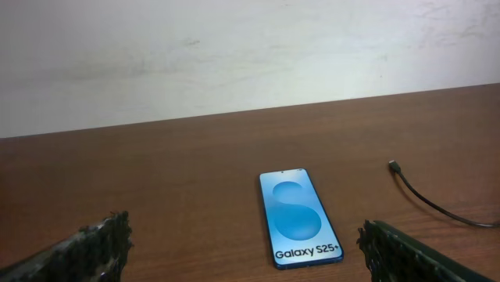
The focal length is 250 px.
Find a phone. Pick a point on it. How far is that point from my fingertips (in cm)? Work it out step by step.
Where the fingertips would meet: pixel (247, 231), depth ≈ 9.5 cm
Phone: pixel (306, 246), depth ≈ 27.9 cm
Forward = object depth - fingertip depth = 27.9 - 9.5 = 18.4 cm
Right of the fingertips ≈ 6.3 cm
Down from the fingertips ≈ 8.1 cm
Straight-line distance = sqrt(forward^2 + right^2 + down^2) = sqrt(18.4^2 + 6.3^2 + 8.1^2) = 21.1 cm
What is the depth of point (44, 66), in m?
0.52
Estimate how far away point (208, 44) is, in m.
0.53
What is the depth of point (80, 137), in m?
0.57
